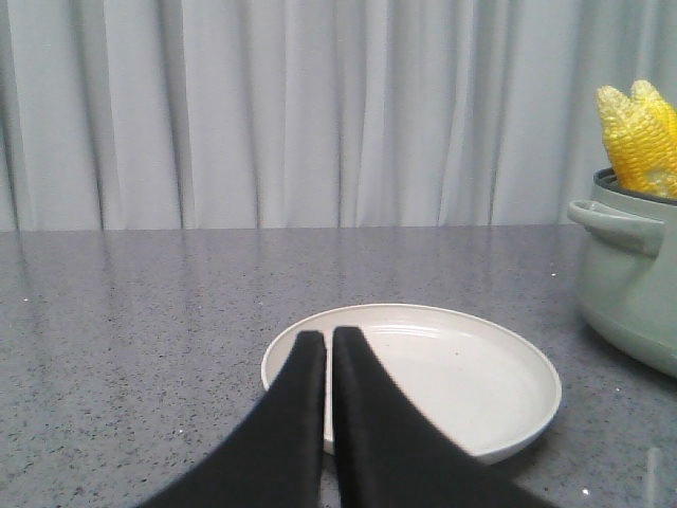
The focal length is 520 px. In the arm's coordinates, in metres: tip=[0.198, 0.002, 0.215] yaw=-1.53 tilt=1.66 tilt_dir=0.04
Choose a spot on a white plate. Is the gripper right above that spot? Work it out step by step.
White plate: pixel (480, 381)
Where the gripper would land: below the image
Offset right in the image ~ 0.113 m
Offset up in the image ~ 0.218 m
Image right, in the arm's axes = (cos(yaw), sin(yaw)) = (cos(-1.53), sin(-1.53)) = (0.041, -0.999)
Image up, in the arm's axes = (-sin(yaw), cos(yaw)) = (0.999, 0.041)
Move = offset right * image right + offset up * image up = 0.113 * (0.041, -0.999) + 0.218 * (0.999, 0.041) = (0.222, -0.104) m
Target = tip + move = (0.198, 0.002) + (0.222, -0.104) = (0.420, -0.102) m
Distance to move = sqrt(0.222**2 + (-0.104)**2) = 0.245 m
Lined up (within 0.02 m)? 0.245 >= 0.02, so no
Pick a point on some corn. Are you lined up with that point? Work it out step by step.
Corn: pixel (640, 145)
Where the gripper would land: below the image
Offset right in the image ~ 0.232 m
Offset up in the image ~ 0.273 m
Image right, in the arm's axes = (cos(yaw), sin(yaw)) = (cos(-1.53), sin(-1.53)) = (0.041, -0.999)
Image up, in the arm's axes = (-sin(yaw), cos(yaw)) = (0.999, 0.041)
Move = offset right * image right + offset up * image up = 0.232 * (0.041, -0.999) + 0.273 * (0.999, 0.041) = (0.282, -0.221) m
Target = tip + move = (0.198, 0.002) + (0.282, -0.221) = (0.480, -0.219) m
Distance to move = sqrt(0.282**2 + (-0.221)**2) = 0.358 m
Lined up (within 0.02 m)? 0.358 >= 0.02, so no
